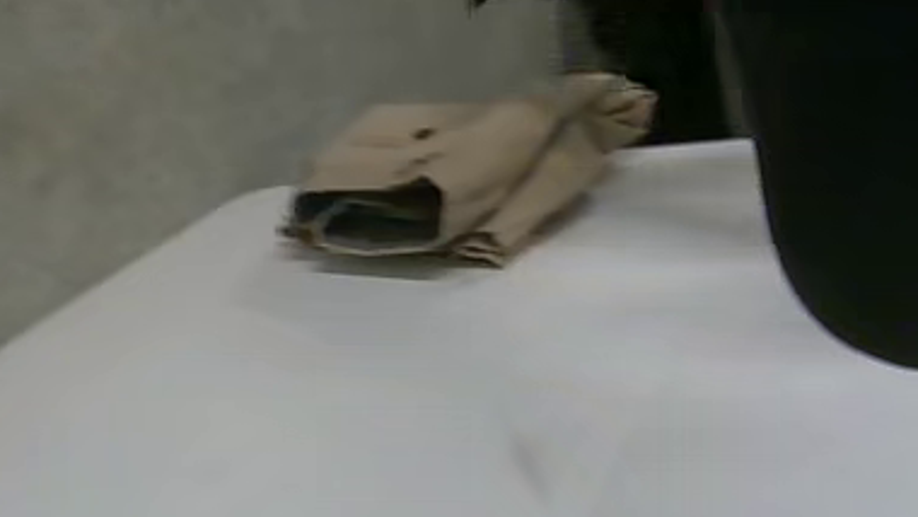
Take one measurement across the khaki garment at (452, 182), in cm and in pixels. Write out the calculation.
Real size ≈ 23.1 cm
Opposite edges: (289, 210), (604, 158)
Apparent size = √((604 − 289)² + (210 − 158)²) = 319 px
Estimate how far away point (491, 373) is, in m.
0.496
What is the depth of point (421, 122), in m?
0.769
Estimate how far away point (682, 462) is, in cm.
38.6
